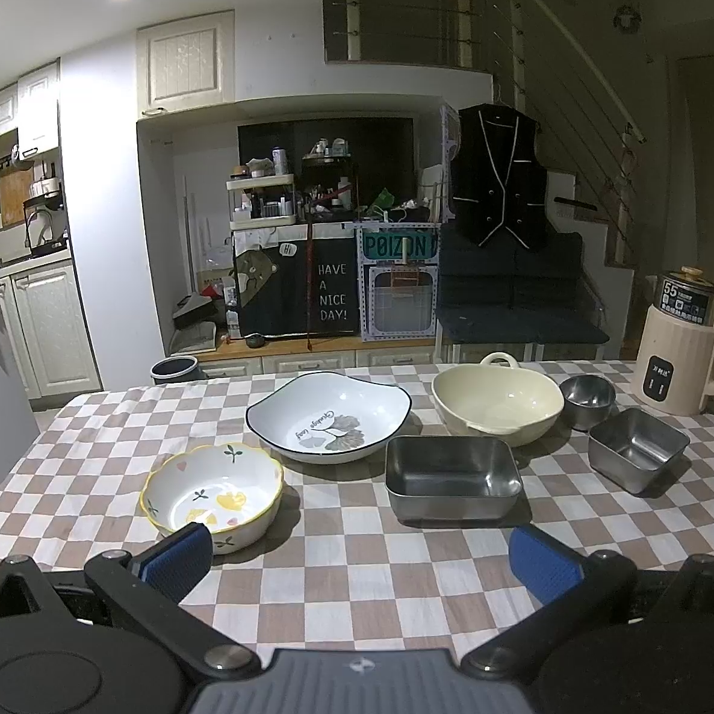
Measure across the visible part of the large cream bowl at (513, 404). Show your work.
Physical size ≈ 17.8 cm
Opposite edges: (432, 383), (561, 411)
Size in the image = √((561 - 432)² + (411 - 383)²) = 132 px
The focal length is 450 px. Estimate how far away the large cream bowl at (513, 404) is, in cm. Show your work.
Depth = focal length · physical size / size in the image = 450 · 17.8 / 132 = 60.7 cm
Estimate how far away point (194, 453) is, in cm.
48.8
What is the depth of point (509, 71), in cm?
161.5
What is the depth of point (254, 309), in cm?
223.0
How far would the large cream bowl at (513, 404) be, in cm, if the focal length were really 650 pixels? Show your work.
Depth = focal length · physical size / size in the image = 650 · 17.8 / 132 = 87.7 cm
